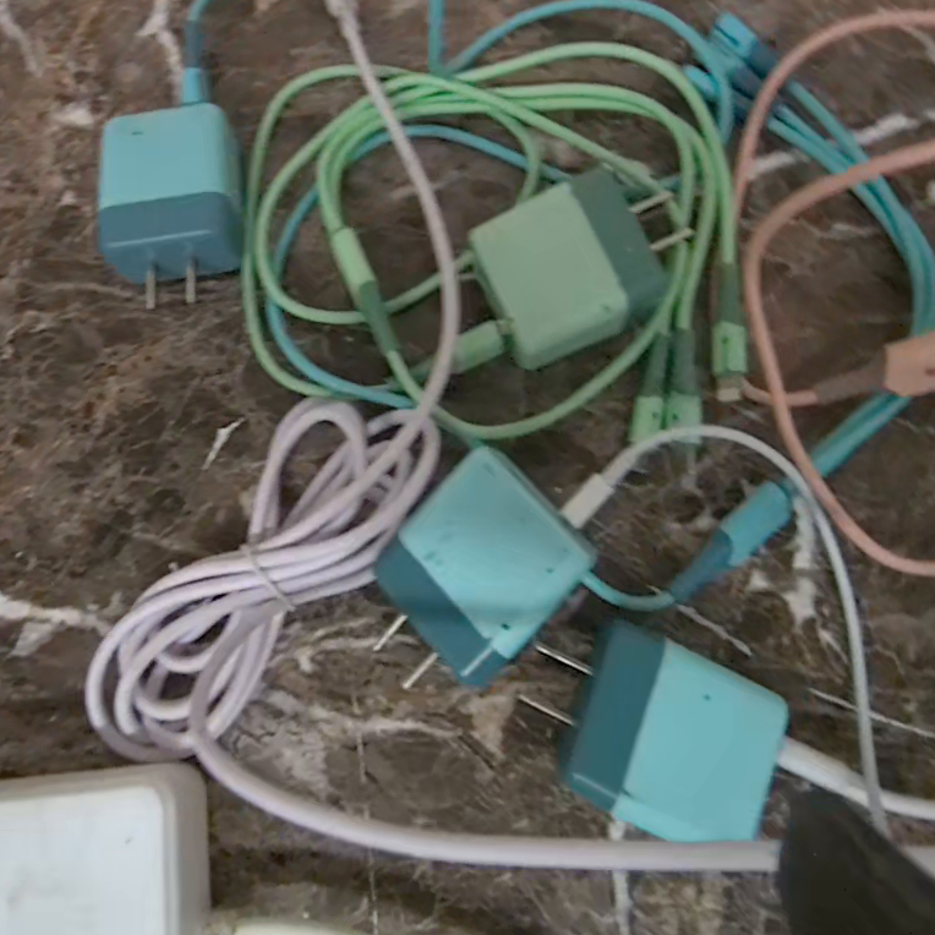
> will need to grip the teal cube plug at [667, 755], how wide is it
approximately 47 mm
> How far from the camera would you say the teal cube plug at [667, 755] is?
approximately 197 mm
